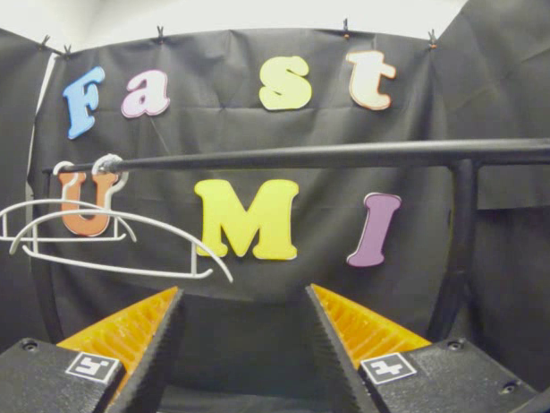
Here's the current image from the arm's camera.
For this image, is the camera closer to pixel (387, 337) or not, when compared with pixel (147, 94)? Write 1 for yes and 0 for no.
1

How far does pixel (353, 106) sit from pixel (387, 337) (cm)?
101.3 cm

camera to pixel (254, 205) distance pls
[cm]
93.5 cm

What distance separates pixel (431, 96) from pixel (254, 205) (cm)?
88.4 cm

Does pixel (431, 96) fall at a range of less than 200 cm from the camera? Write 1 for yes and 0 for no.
1

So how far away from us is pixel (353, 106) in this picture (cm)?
95.9 cm

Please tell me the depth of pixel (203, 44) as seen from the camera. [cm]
94.5 cm

